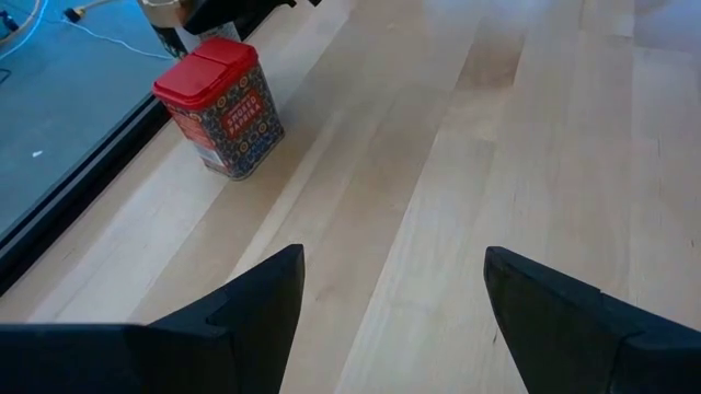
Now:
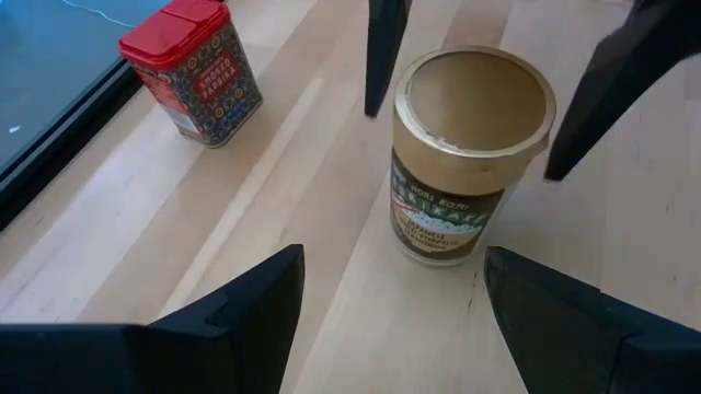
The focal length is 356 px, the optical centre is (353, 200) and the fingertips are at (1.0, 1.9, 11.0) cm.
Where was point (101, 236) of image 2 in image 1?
[128, 269]
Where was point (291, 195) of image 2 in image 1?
[316, 225]
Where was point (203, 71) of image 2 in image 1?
[230, 109]
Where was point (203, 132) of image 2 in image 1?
[228, 166]
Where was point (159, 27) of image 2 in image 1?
[191, 70]
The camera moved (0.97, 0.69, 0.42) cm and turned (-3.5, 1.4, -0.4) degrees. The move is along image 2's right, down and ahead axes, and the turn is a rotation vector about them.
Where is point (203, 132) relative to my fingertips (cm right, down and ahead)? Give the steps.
In image 1: (228, 166)
Lens distortion: small, but the point shifts too little to triangulate reliably
Depth ≈ 25.9 cm
Right of the camera = (x - centre x) * depth / focal length = (203 - 353) * 25.9 / 356 = -10.9 cm
Down from the camera = (y - centre y) * depth / focal length = (132 - 200) * 25.9 / 356 = -4.9 cm
Offset = (right, down, depth) - fingertips = (-10.9, -4.9, 25.9) - (1.0, 1.9, 11.0) = (-11.9, -6.8, 14.9) cm
If I closed now, would that point be between the fingertips? no
